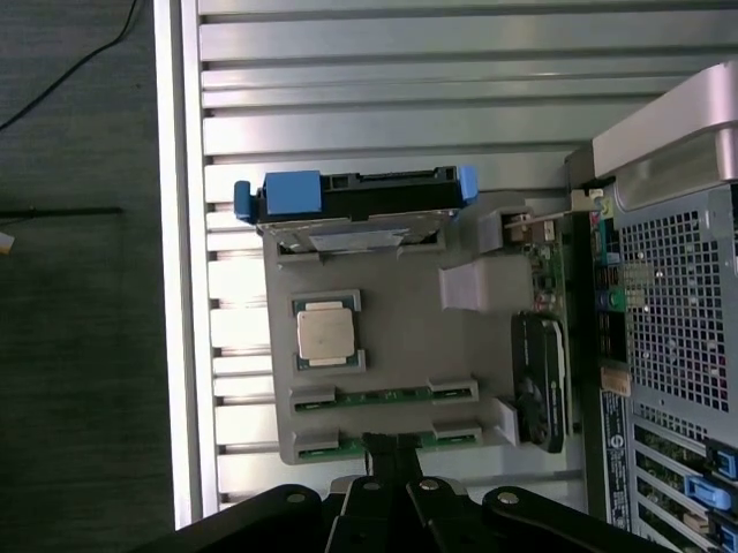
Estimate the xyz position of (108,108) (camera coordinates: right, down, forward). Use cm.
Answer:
(-71.8, -48.0, 124.4)

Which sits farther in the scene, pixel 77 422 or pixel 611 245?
pixel 77 422

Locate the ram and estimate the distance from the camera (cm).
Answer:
[346, 439], 36.3 cm

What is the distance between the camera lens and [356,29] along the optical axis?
0.384 m

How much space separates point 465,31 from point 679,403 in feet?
1.077

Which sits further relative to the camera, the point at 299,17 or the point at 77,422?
the point at 77,422

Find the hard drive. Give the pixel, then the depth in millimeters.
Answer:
[359,191], 223 millimeters

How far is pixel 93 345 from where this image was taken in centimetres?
120.8

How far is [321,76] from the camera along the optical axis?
382 mm

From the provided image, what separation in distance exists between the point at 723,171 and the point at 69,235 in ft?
4.613

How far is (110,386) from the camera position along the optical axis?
120.3cm

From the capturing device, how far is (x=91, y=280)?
121.6 cm

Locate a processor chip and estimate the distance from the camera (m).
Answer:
(325, 334), 0.354 m

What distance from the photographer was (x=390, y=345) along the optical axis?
0.368m

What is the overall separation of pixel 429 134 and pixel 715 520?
0.322m

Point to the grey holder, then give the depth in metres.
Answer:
(405, 345), 0.368 metres

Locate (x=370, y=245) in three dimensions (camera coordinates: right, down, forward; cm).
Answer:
(0.2, -2.6, 33.2)

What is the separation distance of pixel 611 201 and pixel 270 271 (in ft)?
0.878

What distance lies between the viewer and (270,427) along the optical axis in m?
0.371

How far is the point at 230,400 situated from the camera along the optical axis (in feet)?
1.229

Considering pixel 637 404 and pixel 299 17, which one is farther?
pixel 299 17
